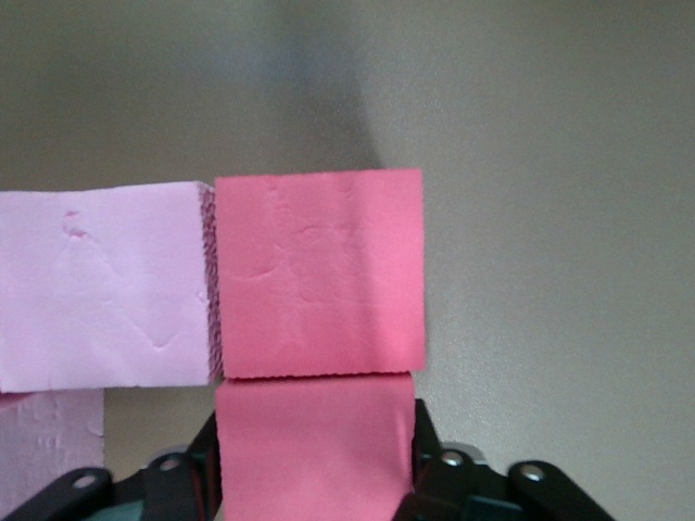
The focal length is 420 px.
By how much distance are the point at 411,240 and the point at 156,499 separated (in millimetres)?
89

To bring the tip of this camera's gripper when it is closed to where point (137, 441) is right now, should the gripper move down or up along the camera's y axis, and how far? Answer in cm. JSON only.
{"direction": "down", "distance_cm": 1.9}

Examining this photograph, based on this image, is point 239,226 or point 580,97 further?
point 580,97

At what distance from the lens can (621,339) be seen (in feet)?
0.60

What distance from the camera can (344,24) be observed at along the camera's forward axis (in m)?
0.18

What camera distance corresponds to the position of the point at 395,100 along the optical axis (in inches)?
7.08

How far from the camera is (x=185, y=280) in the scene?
122mm

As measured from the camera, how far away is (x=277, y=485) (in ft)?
0.40

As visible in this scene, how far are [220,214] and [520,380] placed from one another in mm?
145

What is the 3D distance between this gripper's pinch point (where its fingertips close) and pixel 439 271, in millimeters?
77

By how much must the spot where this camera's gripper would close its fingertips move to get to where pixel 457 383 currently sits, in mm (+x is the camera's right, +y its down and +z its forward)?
(58, -6, 20)

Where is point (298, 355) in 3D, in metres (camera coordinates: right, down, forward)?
(-0.015, 0.027, 0.122)

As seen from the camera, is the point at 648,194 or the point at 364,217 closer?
the point at 364,217

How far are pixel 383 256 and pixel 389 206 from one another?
0.01 m

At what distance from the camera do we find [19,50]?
179mm

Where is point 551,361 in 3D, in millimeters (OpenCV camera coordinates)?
(88, 44, 184)

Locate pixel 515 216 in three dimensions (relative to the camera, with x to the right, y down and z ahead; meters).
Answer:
(0.072, -0.020, 0.182)

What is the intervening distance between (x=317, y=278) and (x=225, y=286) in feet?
0.09

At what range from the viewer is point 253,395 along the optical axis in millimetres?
122

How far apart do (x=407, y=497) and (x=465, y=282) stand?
4.27 inches

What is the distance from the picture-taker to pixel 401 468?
12.4cm

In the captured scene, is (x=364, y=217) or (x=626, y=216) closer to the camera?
(x=364, y=217)

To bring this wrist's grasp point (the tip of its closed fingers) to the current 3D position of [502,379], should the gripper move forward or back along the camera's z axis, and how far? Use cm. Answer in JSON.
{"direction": "forward", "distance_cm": 2.0}

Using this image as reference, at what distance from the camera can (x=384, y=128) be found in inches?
7.09

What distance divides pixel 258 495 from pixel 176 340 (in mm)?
52
